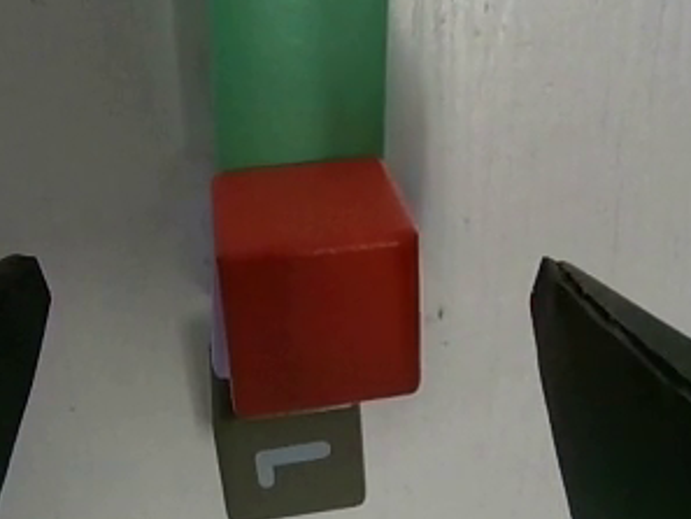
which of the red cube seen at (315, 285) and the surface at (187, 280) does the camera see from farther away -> the surface at (187, 280)
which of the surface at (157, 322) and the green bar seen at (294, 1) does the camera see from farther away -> the surface at (157, 322)
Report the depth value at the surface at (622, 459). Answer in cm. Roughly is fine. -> about 11 cm
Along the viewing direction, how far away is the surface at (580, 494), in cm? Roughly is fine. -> about 13 cm
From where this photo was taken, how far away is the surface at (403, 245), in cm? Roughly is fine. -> about 14 cm
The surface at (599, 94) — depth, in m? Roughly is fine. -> about 0.19 m
